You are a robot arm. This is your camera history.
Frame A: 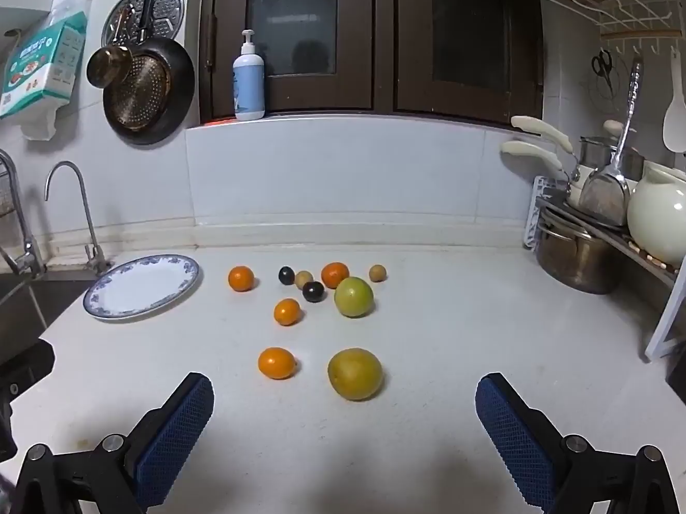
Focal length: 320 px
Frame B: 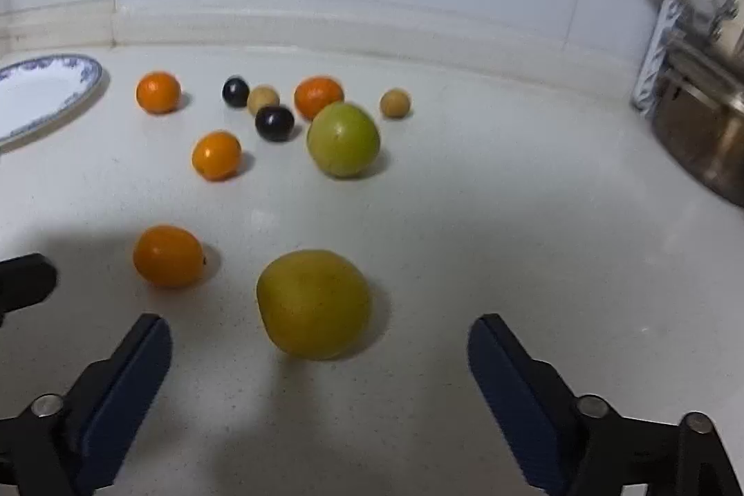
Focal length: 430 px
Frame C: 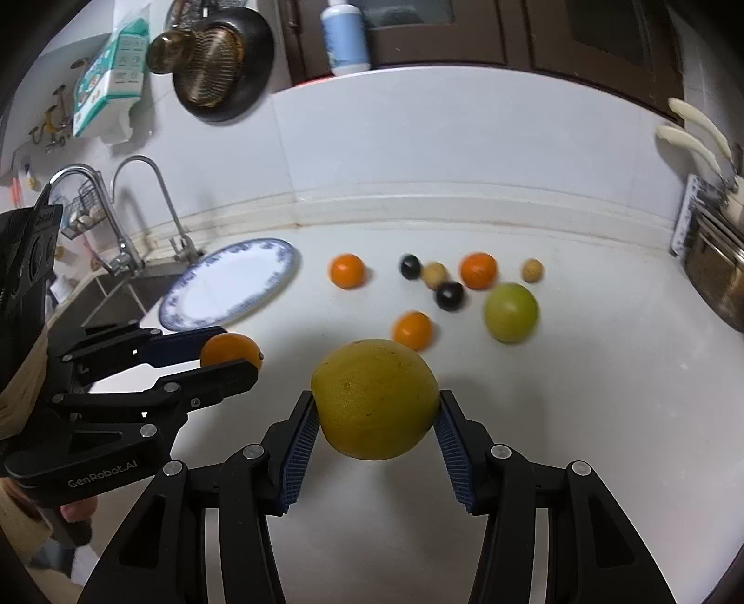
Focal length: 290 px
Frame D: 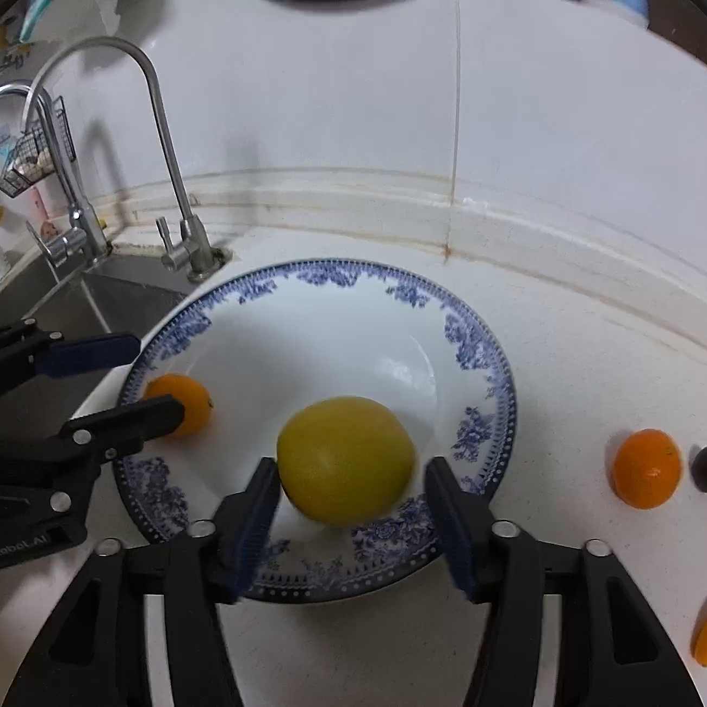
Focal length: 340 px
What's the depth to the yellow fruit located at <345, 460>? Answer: The depth is 9.0cm.
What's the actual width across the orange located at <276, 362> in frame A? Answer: About 4.2cm, judging by the image.
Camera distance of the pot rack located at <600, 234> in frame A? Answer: About 39.5cm.
